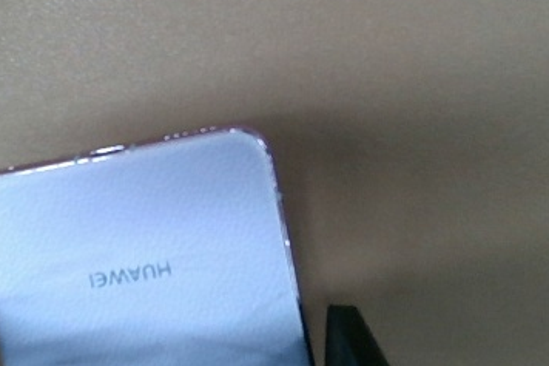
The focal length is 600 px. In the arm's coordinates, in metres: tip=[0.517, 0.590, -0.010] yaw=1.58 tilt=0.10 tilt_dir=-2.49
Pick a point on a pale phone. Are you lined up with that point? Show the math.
Pale phone: pixel (145, 294)
Where the gripper would land: (155, 320)
Gap right in the image ≈ 0.002 m
Gap up in the image ≈ 0.019 m
Image right, in the arm's axes = (cos(yaw), sin(yaw)) = (cos(1.58), sin(1.58)) = (-0.009, 1.000)
Image up, in the arm's axes = (-sin(yaw), cos(yaw)) = (-1.000, -0.009)
Move = gap right × image right + gap up × image up = 0.002 × (-0.009, 1.000) + 0.019 × (-1.000, -0.009) = (-0.019, 0.002) m
Goal = tip + move = (0.517, 0.590) + (-0.019, 0.002) = (0.498, 0.592) m
Length of the move = √((-0.019)² + 0.002²) = 0.019 m
Lined up (within 0.02 m)? 0.019 < 0.02, so yes
